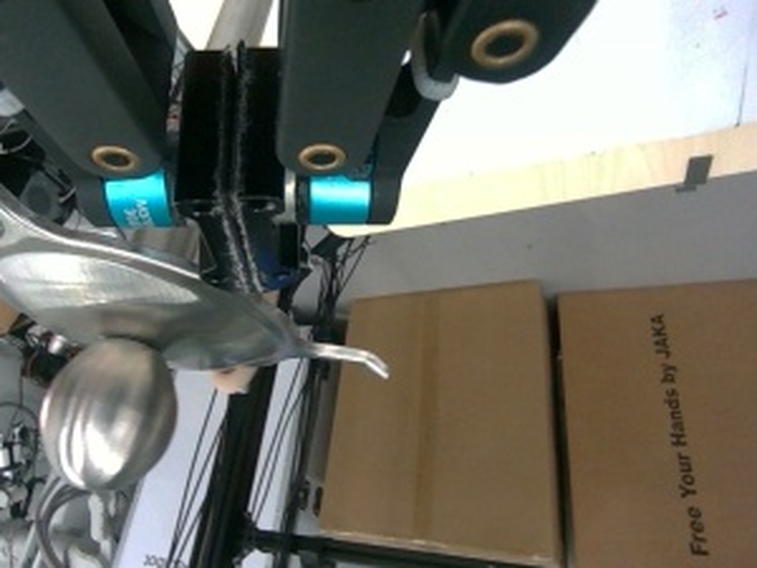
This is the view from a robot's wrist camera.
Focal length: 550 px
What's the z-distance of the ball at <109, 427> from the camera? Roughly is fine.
Approx. 126 millimeters
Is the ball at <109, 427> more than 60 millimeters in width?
No
